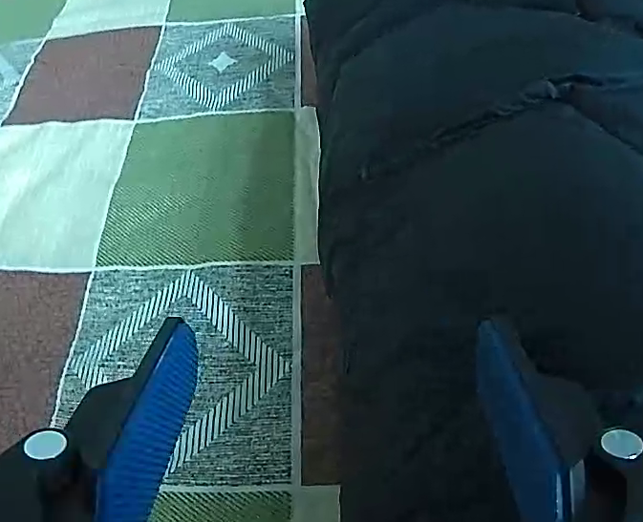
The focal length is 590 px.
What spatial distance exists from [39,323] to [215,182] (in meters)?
0.113

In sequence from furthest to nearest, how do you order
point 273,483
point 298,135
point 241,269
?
point 298,135 → point 241,269 → point 273,483

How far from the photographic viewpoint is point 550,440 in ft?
0.256

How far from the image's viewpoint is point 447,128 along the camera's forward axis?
0.592 ft

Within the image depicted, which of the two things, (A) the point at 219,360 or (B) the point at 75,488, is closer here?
(B) the point at 75,488

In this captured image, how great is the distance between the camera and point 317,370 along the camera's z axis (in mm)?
229

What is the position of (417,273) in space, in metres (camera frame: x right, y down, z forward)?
(0.026, 0.004, 0.159)

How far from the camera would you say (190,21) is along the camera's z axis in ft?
1.274

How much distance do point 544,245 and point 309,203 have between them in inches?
6.15

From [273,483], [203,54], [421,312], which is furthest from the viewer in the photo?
[203,54]

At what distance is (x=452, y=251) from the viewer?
0.156 meters

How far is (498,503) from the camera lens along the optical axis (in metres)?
0.113

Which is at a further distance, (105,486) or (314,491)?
(314,491)

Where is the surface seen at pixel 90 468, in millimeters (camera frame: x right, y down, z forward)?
(-32, 30, 75)

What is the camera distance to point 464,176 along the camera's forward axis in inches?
6.60

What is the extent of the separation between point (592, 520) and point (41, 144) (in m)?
0.341

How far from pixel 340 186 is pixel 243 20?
244mm

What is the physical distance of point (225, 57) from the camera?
0.360 meters

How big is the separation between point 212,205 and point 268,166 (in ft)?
0.121

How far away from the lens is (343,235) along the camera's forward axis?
0.187 metres

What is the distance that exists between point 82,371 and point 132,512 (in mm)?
165

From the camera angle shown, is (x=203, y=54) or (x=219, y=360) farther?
(x=203, y=54)

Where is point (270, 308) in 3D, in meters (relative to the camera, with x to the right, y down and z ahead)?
(-0.021, 0.020, 0.250)
